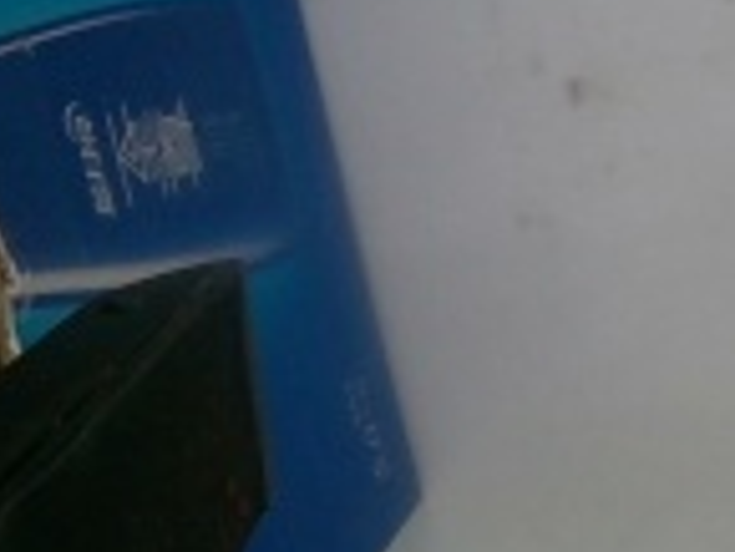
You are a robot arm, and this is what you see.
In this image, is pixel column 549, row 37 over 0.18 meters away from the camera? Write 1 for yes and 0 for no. 1
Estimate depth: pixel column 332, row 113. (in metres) Looking through the camera, pixel column 332, row 113 is about 0.342 meters away.
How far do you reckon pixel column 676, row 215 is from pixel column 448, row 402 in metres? Pixel column 676, row 215 and pixel column 448, row 402 sit about 0.093 meters from each other.
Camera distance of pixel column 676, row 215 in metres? Seen from the camera, pixel column 676, row 215 lies at a depth of 0.317 meters.
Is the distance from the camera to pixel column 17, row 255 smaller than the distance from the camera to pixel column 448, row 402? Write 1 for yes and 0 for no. 1
